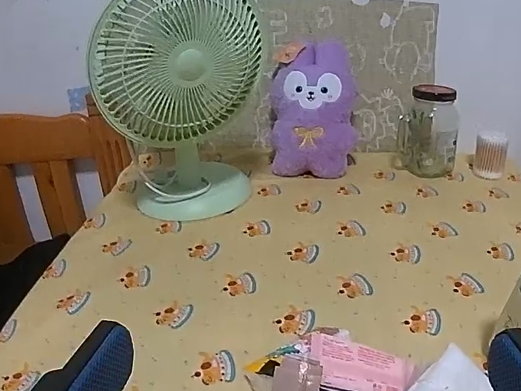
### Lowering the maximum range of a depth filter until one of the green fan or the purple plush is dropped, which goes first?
the purple plush

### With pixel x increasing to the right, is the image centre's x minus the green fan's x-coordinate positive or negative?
positive

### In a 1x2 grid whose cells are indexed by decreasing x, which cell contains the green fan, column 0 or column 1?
column 1

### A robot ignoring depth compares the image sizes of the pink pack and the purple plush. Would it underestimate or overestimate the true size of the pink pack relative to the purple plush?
overestimate

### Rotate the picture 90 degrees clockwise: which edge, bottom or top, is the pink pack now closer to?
bottom

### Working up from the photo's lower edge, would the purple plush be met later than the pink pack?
yes

